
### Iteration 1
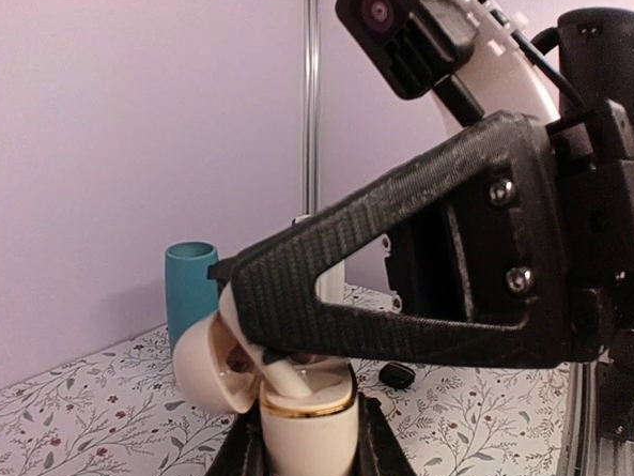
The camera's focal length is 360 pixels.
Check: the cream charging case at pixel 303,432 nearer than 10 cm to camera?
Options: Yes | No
Yes
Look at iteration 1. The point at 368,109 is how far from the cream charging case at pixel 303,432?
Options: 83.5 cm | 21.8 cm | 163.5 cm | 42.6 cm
83.5 cm

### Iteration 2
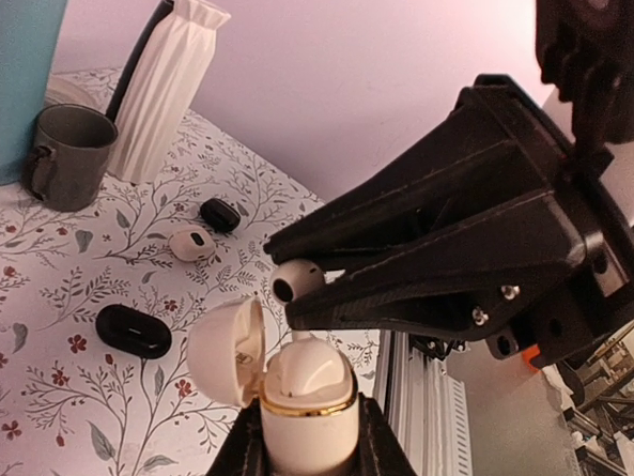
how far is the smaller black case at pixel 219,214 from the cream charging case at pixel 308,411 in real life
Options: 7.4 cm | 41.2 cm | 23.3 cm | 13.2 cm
41.2 cm
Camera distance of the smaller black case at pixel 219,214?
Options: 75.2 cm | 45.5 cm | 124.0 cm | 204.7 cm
45.5 cm
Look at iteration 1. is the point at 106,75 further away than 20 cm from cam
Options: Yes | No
Yes
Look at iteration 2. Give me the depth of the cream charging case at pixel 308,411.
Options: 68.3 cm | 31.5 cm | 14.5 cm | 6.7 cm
6.7 cm
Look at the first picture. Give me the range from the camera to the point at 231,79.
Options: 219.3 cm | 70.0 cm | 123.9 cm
70.0 cm
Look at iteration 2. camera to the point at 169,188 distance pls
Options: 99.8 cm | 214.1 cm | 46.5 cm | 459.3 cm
46.5 cm
